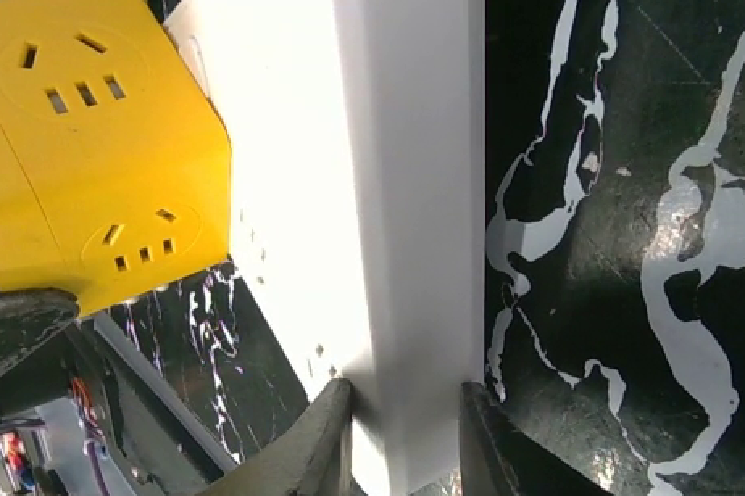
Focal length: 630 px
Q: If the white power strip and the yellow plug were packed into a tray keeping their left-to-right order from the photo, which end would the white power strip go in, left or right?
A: right
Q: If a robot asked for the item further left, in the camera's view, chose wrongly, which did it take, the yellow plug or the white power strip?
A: the white power strip
